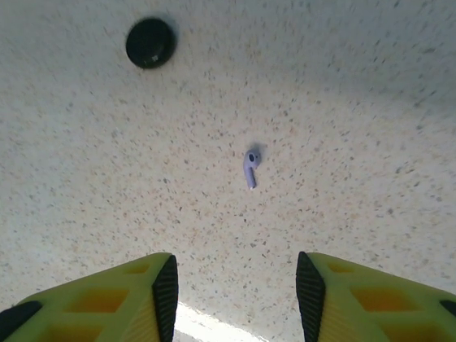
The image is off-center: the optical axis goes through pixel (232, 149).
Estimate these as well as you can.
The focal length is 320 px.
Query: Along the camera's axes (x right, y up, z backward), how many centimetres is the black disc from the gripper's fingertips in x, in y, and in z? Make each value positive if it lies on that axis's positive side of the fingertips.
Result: (-7.6, 13.5, -20.0)
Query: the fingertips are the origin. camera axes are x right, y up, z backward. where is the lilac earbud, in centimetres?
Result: (1.5, 2.7, -17.1)
